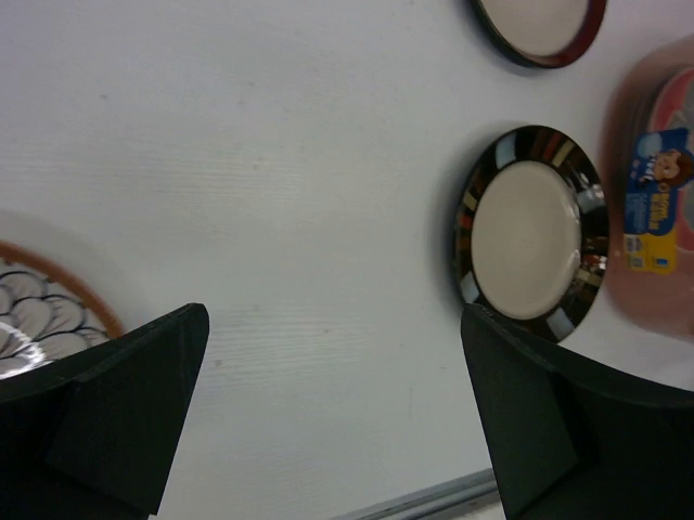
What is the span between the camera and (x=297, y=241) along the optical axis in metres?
0.315

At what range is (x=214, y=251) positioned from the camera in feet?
0.943

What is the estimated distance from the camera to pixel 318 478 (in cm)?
33.6

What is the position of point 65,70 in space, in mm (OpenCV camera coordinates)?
(-164, -113, 242)

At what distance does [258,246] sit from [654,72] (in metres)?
0.473

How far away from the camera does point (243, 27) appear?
0.942 feet

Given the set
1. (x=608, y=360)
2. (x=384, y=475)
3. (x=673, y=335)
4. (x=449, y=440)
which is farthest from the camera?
(x=608, y=360)

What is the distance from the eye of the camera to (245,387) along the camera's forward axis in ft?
0.996

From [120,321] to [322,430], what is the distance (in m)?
0.171

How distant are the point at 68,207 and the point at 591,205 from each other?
46.9 centimetres

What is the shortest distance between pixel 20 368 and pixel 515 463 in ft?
0.853

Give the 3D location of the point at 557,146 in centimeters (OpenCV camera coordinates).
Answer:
(20.5, -11.8, 41.5)

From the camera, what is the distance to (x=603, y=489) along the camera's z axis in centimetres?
7.0

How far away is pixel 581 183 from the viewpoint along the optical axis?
0.439 metres

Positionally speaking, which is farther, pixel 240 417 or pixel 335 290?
pixel 335 290

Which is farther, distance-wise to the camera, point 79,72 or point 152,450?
point 79,72

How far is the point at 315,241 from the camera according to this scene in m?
0.322

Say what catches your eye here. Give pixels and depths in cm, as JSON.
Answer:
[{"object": "blue-yellow sticker", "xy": [658, 199], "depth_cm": 40.8}, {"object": "black-rimmed plate", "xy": [531, 244], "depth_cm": 43.3}]
